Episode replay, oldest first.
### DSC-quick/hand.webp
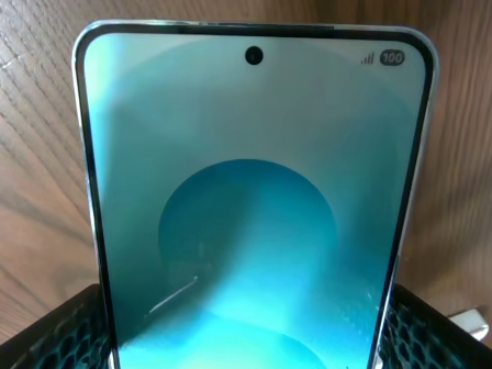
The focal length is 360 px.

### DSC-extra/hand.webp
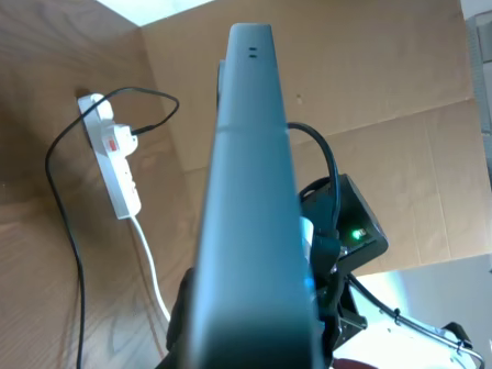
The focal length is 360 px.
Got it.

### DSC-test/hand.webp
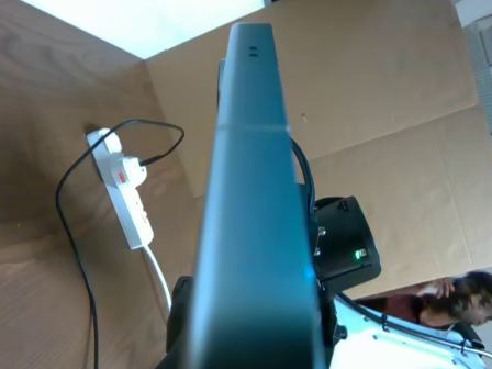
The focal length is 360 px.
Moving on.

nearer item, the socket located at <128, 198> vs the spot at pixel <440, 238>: the socket located at <128, 198>
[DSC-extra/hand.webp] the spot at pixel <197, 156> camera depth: 1012 mm
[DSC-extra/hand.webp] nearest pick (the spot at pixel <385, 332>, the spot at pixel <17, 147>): the spot at pixel <385, 332>
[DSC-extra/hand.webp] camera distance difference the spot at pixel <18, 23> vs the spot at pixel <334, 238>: 196 mm
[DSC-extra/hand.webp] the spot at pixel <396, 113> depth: 903 mm
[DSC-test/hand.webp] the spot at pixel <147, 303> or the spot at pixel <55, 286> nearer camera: the spot at pixel <55, 286>
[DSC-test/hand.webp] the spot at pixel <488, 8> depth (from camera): 3075 mm
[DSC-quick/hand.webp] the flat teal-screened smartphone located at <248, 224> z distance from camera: 83 mm
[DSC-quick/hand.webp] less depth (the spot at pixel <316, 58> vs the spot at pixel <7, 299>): the spot at pixel <316, 58>
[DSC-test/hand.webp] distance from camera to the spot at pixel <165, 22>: 800 mm
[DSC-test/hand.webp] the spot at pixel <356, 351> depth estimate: 315 mm
